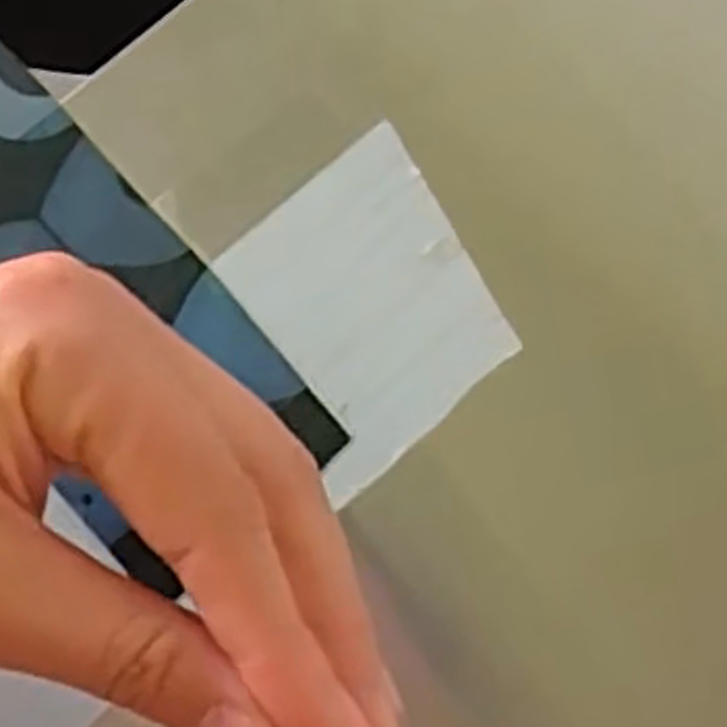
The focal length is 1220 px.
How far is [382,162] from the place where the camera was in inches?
12.04

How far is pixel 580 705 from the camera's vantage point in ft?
2.223

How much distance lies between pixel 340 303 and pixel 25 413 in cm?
11.9

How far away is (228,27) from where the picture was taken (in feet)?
1.045

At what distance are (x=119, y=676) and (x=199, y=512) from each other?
0.100 ft

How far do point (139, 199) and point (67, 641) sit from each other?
138 mm

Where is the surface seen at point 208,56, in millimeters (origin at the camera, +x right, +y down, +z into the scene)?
(-41, -81, 316)

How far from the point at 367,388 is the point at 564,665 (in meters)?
0.430

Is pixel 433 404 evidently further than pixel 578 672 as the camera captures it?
No

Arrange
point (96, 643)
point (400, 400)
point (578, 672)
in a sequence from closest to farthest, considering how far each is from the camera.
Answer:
1. point (96, 643)
2. point (400, 400)
3. point (578, 672)

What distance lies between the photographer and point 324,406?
29.6 cm

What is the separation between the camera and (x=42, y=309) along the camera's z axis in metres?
0.196

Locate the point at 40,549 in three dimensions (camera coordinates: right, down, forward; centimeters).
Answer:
(-5.2, 3.0, 20.0)

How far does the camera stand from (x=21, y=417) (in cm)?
19.6

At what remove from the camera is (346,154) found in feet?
1.005

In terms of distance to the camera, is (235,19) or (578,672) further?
(578,672)

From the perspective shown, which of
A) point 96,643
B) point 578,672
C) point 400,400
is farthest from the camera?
point 578,672

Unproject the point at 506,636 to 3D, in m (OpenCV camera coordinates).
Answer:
(0.079, 0.151, 0.692)

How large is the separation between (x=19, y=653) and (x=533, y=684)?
1.726ft

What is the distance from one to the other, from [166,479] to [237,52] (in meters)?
0.157

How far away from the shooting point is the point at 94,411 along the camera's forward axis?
0.633 ft

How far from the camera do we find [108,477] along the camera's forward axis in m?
0.195
